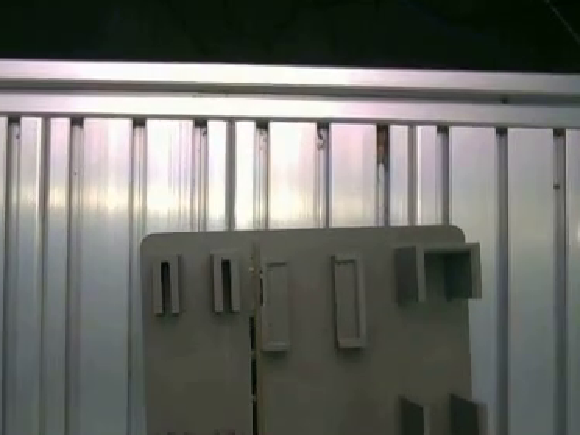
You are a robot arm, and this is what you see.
depth of the ribbed metal table at pixel (7,353)
1: 366 mm
2: 540 mm
1
What depth does the camera see the grey holder plate at pixel (379,382) at?
1: 1056 mm
2: 390 mm
3: 642 mm
2
distance camera point (156,167)
1: 819 mm
2: 393 mm
2
Quick one: depth of point (491,83)?
1: 750 mm
2: 428 mm
2
From the camera, how far is point (114,267)?
1: 382 mm
2: 815 mm
1
Point (521,240) is how far from the grey holder plate at pixel (379,382)?
1: 134 mm
2: 229 mm
1
